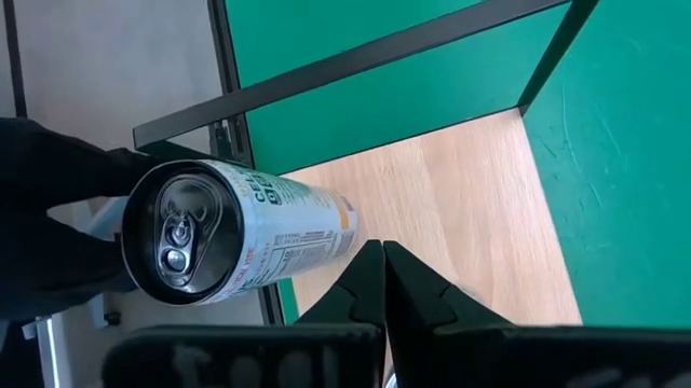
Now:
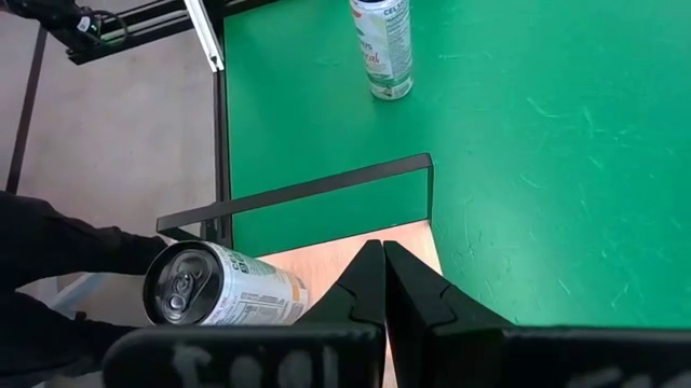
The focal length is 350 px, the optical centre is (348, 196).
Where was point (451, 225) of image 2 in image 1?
[541, 115]
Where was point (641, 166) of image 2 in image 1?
out of view
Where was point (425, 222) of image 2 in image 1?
[516, 111]
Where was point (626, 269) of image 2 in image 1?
out of view
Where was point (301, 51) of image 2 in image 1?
out of view
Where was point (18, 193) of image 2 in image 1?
[26, 118]
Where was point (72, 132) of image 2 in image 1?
[65, 46]
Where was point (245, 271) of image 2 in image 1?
[276, 201]
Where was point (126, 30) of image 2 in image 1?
out of view
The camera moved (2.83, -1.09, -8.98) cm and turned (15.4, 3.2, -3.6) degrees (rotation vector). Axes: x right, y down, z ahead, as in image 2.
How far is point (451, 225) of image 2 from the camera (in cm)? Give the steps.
Same point in image 1: (541, 115)
Lens distortion: small
Corrected for the turn = (541, 115) rotated by (-15.4, -3.2, 3.6) degrees = (514, 222)
Parallax in x = 514 − 451 = 63 px
Pixels from centre = 514 − 348 = 166 px
Depth = (focal length × move right − pixels from centre × move ahead) / parallax = (350 × 2.83 − 166 × (-8.98)) / 63 = (990.5 − (-1490.68)) / 63 = 2481.18 / 63 = 39.4 cm
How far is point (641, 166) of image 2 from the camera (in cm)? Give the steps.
Same point in image 1: out of view, so can't triangulate
Estimated depth ≈ 37.1 cm
